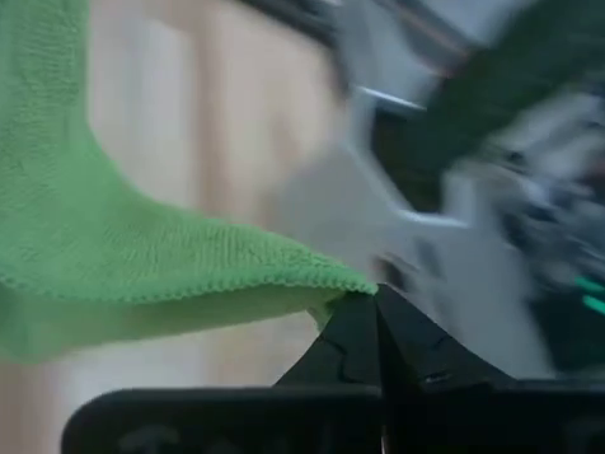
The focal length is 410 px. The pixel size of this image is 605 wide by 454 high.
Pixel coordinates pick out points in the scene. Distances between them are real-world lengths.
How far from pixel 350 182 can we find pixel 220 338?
16.1 cm

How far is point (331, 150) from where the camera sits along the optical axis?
35.4cm

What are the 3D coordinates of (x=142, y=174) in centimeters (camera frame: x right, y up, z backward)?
(-13.0, 4.3, -34.7)

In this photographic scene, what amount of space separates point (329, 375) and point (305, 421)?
26 millimetres

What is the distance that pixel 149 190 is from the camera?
0.345 meters

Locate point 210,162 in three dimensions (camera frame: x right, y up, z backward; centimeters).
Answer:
(-8.6, 6.1, -39.5)

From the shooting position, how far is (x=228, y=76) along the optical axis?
45.9cm

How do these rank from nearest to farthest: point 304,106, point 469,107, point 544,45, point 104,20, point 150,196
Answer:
1. point 544,45
2. point 469,107
3. point 150,196
4. point 104,20
5. point 304,106

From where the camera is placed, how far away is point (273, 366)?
0.343m

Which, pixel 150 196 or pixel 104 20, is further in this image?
pixel 104 20

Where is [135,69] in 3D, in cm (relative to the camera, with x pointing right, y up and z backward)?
(-15.3, 14.5, -38.8)

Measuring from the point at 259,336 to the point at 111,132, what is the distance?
0.207m

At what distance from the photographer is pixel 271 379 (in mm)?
338

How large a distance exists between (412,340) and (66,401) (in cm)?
25.6

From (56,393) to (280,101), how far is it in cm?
36.8

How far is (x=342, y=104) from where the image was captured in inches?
22.65

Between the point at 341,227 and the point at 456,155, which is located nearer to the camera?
the point at 456,155

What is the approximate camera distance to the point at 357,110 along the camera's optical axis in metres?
0.343

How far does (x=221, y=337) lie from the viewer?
32.7 cm

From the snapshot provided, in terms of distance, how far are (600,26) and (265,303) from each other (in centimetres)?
24.9

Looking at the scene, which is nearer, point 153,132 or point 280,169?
point 153,132

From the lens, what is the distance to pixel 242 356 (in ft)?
1.085

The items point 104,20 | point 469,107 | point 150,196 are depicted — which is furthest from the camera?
point 104,20
